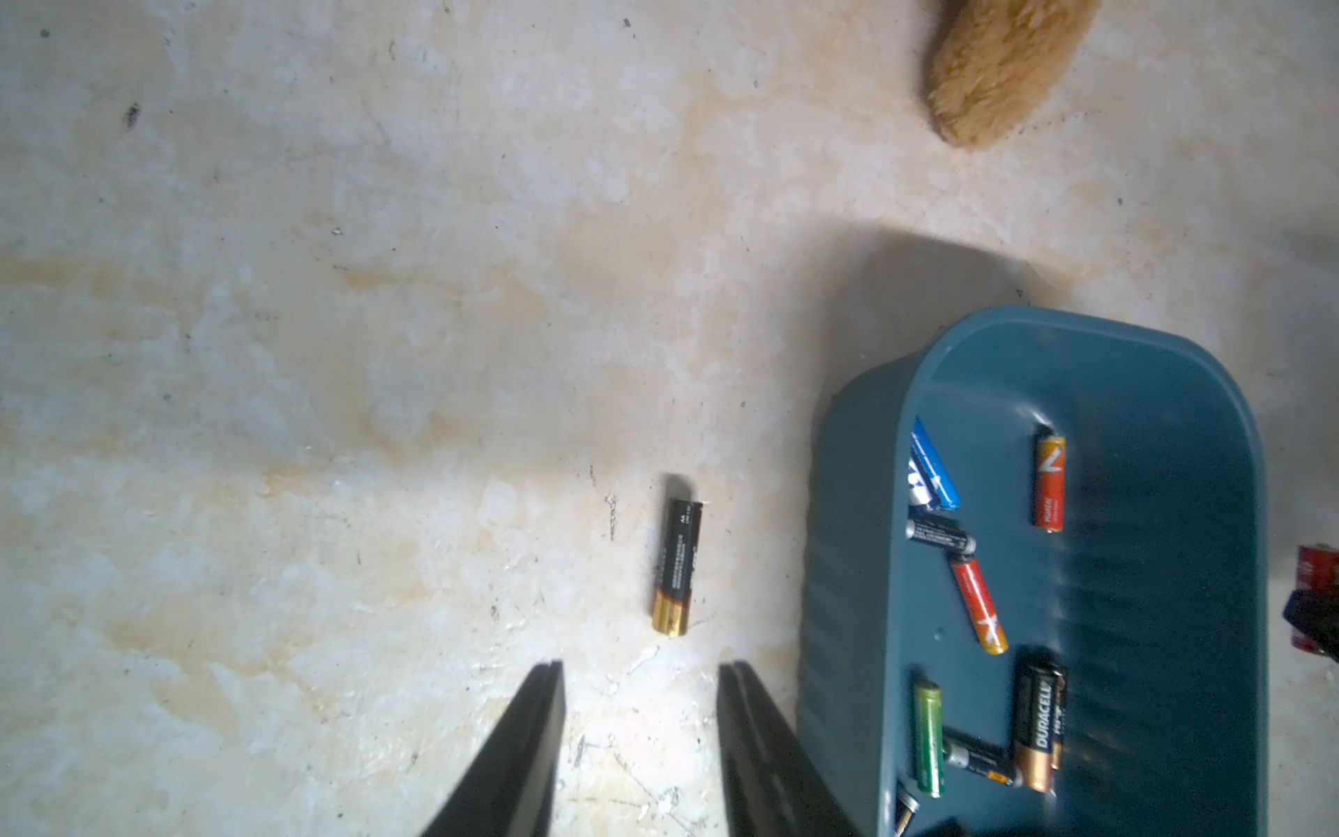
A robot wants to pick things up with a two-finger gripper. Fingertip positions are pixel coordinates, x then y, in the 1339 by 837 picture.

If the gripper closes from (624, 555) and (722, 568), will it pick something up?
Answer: Yes

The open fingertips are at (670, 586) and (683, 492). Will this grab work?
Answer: No

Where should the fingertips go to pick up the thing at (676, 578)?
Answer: [[632, 558], [713, 566]]

